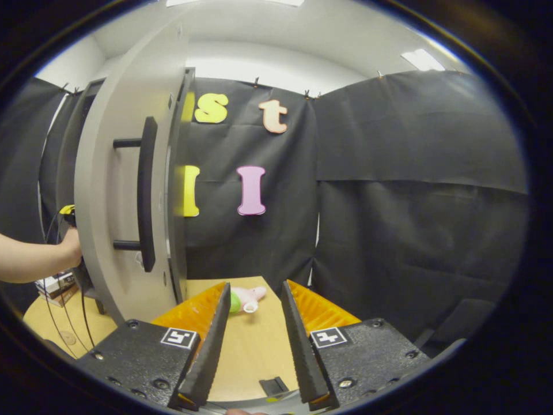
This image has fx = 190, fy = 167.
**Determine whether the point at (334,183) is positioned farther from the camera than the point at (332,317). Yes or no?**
yes

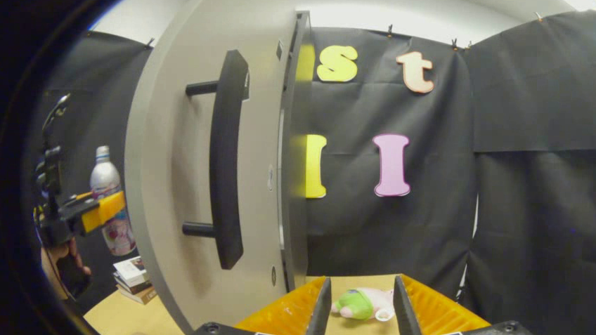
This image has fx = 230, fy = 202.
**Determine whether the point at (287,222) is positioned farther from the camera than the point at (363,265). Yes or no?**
no

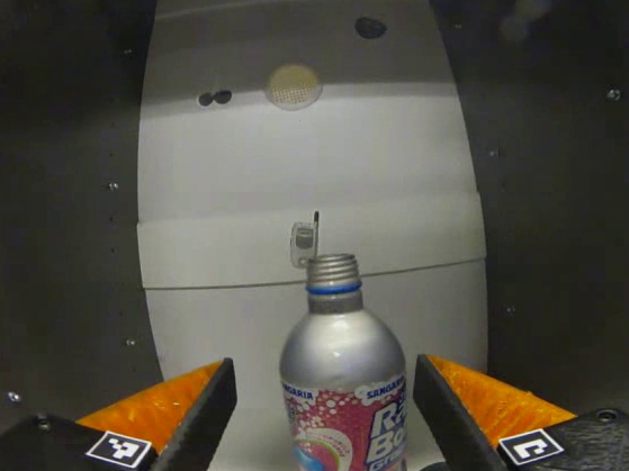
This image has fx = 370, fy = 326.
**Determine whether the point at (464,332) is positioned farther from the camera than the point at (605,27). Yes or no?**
yes

